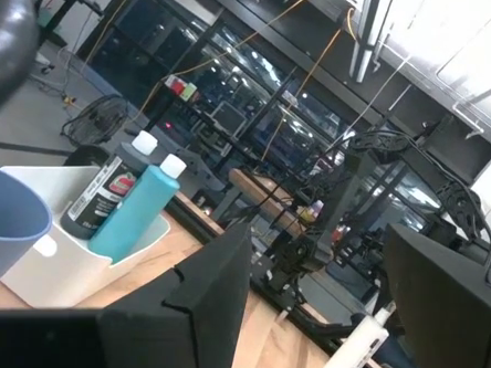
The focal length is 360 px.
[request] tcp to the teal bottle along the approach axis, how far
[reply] About 32.1 cm.
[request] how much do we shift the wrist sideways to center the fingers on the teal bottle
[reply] 22.0 cm left.
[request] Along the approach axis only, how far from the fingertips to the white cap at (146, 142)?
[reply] About 36.6 cm.
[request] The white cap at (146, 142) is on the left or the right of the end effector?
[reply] Left.
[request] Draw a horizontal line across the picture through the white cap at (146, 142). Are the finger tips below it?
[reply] Yes.
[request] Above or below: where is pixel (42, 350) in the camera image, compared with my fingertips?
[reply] Below.
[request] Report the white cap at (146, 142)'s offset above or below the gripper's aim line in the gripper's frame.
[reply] 6.2 cm down.
